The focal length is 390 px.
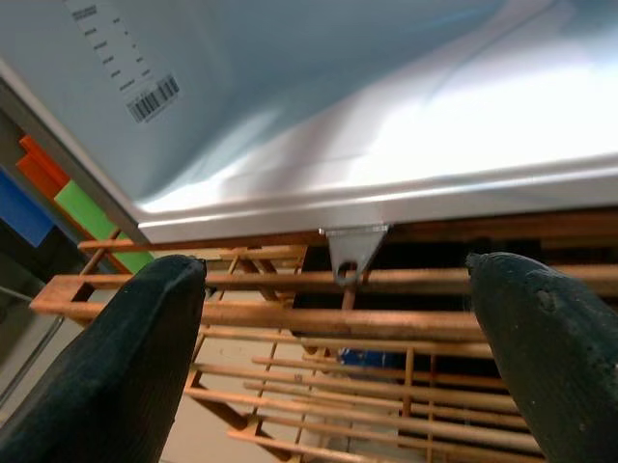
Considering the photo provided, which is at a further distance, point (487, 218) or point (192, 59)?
point (192, 59)

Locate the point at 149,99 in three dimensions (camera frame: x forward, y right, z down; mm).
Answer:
(311, -128, -101)

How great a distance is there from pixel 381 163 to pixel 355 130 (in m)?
0.05

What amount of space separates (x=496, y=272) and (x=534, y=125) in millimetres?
164

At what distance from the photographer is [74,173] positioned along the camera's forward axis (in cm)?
27.6

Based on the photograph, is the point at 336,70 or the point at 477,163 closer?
the point at 477,163

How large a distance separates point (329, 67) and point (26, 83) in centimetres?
24.5

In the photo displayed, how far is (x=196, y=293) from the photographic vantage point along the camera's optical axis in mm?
90

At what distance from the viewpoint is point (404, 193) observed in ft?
0.72

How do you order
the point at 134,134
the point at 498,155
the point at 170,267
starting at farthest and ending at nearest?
the point at 134,134, the point at 498,155, the point at 170,267

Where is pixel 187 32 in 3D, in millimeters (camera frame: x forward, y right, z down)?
(346, -108, -173)

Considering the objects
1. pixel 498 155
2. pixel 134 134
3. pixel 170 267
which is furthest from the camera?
pixel 134 134

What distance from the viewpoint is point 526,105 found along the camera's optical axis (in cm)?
22.8

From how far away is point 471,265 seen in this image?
102mm

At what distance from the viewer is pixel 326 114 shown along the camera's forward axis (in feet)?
1.03

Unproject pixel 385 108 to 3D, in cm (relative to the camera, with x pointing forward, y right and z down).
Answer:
(28.7, 5.7, -8.7)

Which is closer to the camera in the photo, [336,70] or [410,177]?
[410,177]

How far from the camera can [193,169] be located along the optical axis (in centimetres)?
33.0

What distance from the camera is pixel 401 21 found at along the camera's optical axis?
33.6 centimetres

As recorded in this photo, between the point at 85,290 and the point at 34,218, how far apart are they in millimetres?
758

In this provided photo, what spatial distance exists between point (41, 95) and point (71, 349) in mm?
248

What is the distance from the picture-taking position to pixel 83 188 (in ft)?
0.94

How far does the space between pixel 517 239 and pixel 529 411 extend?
0.543 feet
